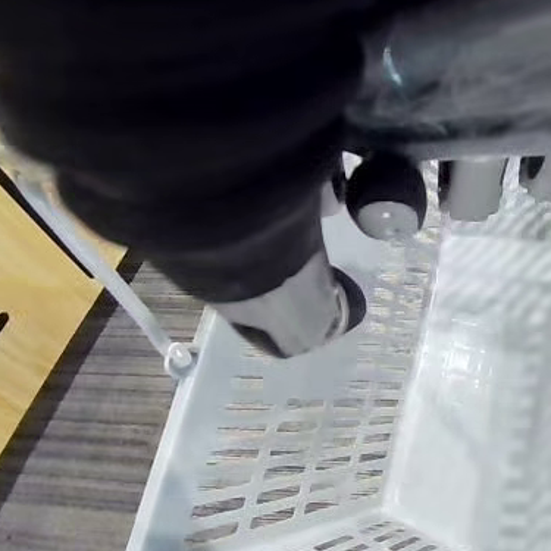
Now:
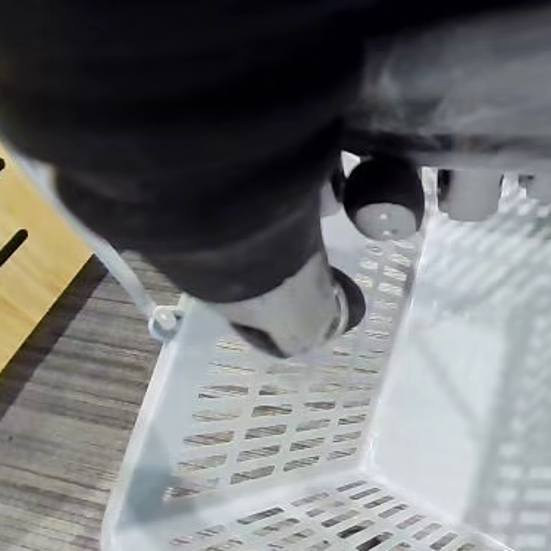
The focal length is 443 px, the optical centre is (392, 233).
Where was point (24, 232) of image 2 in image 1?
[4, 316]
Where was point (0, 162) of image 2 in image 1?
out of view
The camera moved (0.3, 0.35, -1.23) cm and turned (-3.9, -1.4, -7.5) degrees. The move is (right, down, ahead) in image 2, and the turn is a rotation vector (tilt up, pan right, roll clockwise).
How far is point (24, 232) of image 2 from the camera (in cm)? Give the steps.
Same point in image 1: (4, 316)
Lens distortion: small
Corrected for the turn = (4, 316) rotated by (3.9, 1.4, 7.5) degrees = (20, 235)
Parallax in x = 20 - 24 = -4 px, too small to triangulate
Depth by eye: about 61.4 cm
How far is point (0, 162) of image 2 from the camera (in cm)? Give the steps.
Same point in image 1: out of view, so can't triangulate
Depth by eye: about 55.8 cm
